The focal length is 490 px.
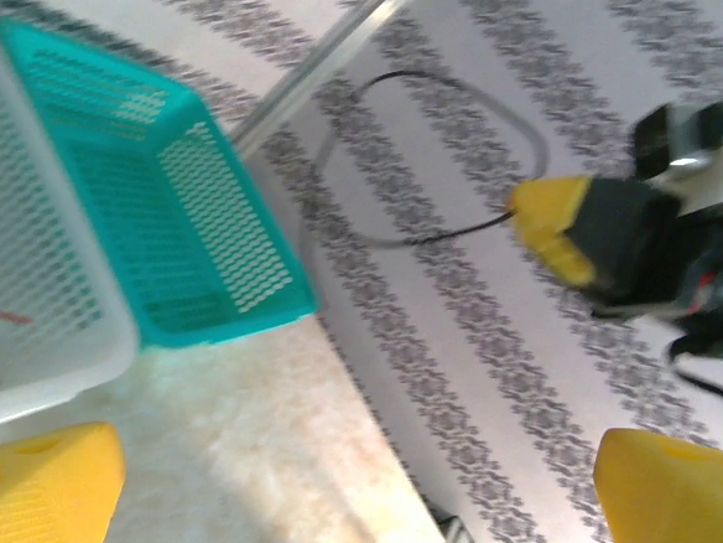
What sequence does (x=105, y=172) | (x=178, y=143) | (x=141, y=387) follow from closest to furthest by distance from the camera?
1. (x=141, y=387)
2. (x=105, y=172)
3. (x=178, y=143)

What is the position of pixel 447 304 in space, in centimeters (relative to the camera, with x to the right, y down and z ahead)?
(13.2, 5.0, 75.4)

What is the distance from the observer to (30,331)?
0.36m

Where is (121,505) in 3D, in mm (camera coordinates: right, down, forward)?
(-191, 186, 380)

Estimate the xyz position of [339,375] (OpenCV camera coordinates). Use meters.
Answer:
(-0.033, 0.155, 0.731)

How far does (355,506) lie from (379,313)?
0.996 ft

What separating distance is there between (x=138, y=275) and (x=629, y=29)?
675mm

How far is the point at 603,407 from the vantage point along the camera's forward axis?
2.194 feet

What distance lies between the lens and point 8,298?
0.37 meters

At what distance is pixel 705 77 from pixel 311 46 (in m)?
0.55

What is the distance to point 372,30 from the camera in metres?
0.77

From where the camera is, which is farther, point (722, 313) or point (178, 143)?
point (178, 143)

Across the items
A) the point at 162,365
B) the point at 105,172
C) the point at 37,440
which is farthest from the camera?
the point at 105,172

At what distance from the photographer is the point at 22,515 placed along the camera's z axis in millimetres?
68

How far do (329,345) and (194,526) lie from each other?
0.37m

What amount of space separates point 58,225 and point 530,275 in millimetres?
580

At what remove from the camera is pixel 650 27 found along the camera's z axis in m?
0.61

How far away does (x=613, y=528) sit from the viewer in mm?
90

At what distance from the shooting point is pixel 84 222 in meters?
0.37

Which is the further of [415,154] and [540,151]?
[415,154]

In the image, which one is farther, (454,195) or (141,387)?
(454,195)

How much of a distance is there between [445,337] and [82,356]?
53.1 cm

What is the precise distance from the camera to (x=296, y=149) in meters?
0.85
